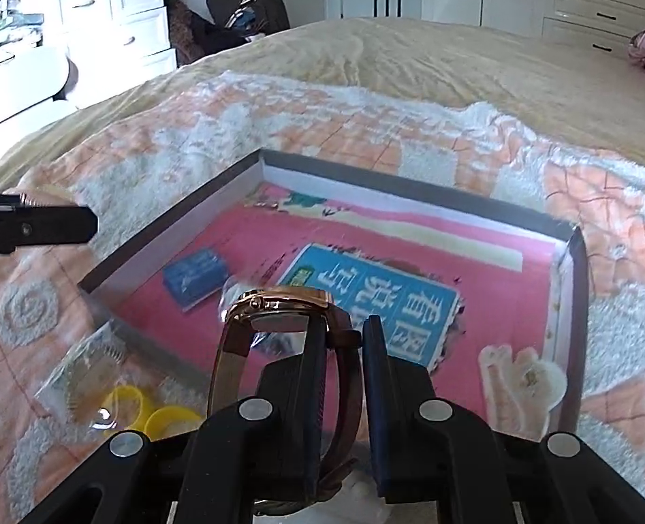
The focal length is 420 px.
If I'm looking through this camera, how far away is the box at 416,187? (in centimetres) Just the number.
34.5
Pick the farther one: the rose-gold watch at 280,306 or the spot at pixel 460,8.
spot at pixel 460,8
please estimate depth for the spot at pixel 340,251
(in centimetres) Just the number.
32.4
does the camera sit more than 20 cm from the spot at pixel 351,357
no
